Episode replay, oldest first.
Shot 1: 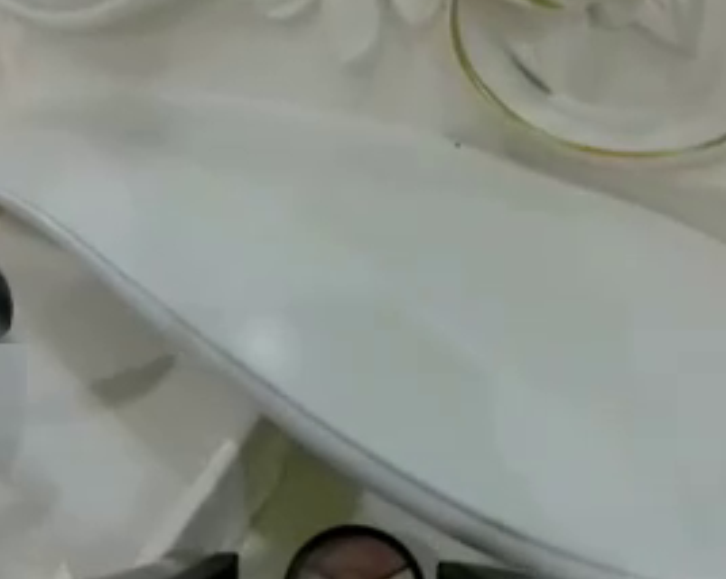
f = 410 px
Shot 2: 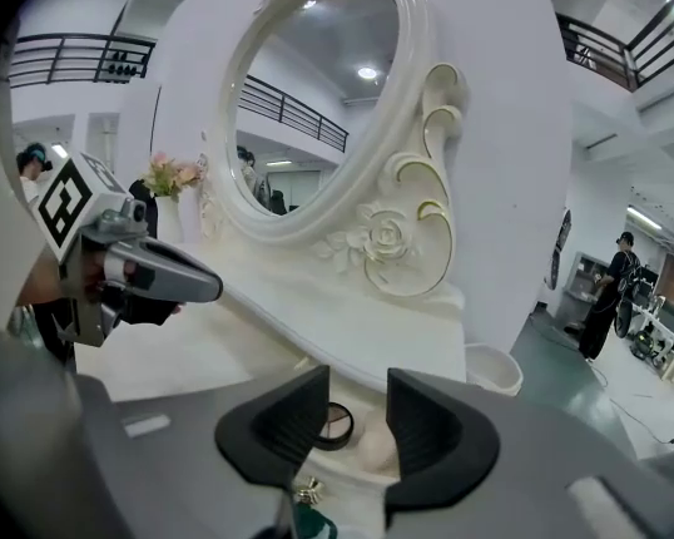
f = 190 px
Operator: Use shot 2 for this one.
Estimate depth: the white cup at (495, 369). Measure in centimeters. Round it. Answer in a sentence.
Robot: The distance from the camera to the white cup at (495, 369) is 18 centimetres.
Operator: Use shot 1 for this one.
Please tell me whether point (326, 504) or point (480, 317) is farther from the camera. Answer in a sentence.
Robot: Out of point (326, 504) and point (480, 317), the one further from the camera is point (326, 504).
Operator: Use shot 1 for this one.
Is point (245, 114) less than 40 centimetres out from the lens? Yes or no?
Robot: yes
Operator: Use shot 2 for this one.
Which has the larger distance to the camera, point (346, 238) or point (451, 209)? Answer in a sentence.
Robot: Ranking point (346, 238) and point (451, 209) by depth, the farther comes out as point (346, 238).
